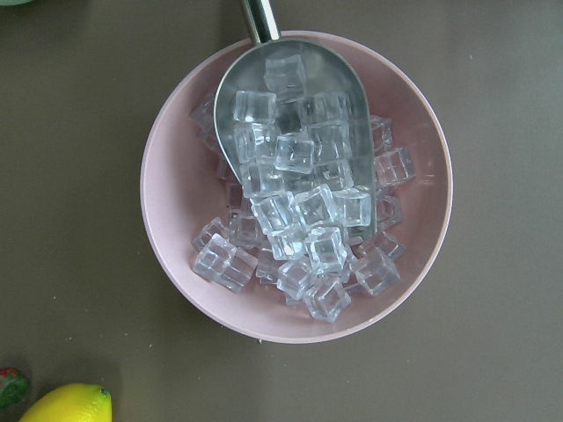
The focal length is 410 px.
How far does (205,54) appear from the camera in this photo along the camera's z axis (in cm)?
36.0

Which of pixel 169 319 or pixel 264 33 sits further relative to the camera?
pixel 169 319

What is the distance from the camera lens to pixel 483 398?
35.1 centimetres

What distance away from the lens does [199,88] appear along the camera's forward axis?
0.277m

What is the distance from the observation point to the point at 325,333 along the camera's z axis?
26.5 cm

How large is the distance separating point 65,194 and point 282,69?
235 mm

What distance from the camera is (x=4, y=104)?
1.210ft

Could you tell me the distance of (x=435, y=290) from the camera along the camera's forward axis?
352mm

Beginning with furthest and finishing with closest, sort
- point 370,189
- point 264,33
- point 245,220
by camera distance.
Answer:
point 245,220
point 370,189
point 264,33

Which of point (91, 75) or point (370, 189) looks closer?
point (370, 189)

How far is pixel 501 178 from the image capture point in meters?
0.348

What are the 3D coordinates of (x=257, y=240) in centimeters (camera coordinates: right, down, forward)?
(-1.9, 2.3, 30.0)

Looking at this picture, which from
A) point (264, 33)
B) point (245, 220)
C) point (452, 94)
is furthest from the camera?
point (452, 94)

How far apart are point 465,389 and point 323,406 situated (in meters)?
0.124

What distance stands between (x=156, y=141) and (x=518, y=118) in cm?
29.7

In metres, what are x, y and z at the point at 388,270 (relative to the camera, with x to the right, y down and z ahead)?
(0.072, 0.041, 0.276)

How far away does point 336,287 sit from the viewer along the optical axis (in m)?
0.280

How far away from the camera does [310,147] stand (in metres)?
0.261

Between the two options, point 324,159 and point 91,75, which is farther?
point 91,75

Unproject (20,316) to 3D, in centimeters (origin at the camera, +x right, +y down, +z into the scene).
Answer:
(-23.9, 9.8, 37.0)

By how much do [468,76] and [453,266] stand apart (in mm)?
165

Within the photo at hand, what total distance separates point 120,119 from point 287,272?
0.211 meters

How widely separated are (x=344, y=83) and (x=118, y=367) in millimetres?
311
